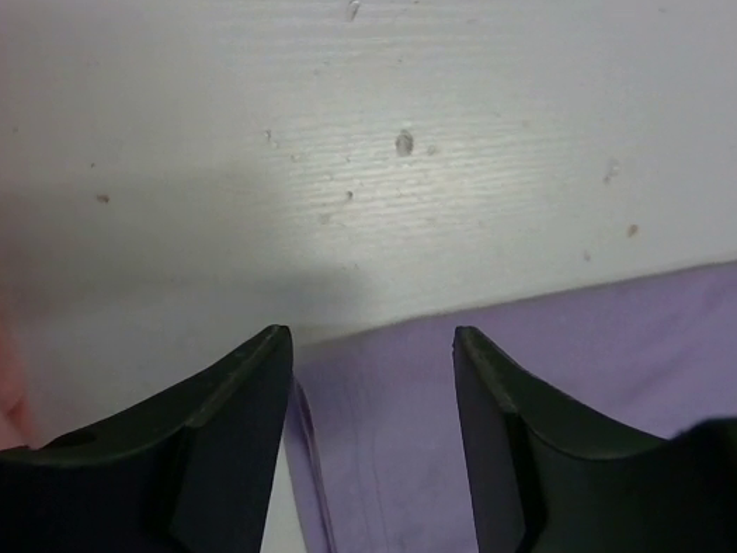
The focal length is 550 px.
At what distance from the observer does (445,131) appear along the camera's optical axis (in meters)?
0.18

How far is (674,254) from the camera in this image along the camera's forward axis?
223 millimetres

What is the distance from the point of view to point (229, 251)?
6.79 inches

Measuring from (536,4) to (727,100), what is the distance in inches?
3.78

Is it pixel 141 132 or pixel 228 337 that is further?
pixel 228 337

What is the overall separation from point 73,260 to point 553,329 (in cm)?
16.5

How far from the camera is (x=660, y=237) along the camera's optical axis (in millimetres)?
219

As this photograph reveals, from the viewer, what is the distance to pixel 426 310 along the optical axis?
0.20 metres

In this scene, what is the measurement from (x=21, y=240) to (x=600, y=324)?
200mm

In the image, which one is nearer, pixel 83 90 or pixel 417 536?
pixel 83 90

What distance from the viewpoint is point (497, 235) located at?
0.648 feet

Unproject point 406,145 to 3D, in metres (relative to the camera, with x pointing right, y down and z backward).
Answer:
(0.013, -0.043, -0.181)

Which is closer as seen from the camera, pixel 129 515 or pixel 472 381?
pixel 129 515

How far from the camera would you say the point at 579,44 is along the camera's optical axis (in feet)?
0.62

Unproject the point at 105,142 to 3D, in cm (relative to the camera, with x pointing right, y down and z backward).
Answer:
(-7.4, -3.8, -15.6)

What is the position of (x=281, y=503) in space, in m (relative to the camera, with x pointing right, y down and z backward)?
(-0.031, 0.080, -0.194)

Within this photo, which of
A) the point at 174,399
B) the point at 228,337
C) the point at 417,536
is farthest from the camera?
the point at 417,536

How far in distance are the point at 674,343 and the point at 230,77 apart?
20.1 centimetres

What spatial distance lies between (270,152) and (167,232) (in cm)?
3.9

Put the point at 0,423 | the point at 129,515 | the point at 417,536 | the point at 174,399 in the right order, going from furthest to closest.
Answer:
the point at 417,536 > the point at 0,423 > the point at 174,399 > the point at 129,515

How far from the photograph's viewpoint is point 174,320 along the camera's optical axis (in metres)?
0.17

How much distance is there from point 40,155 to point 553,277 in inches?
6.83

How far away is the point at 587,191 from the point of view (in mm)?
204
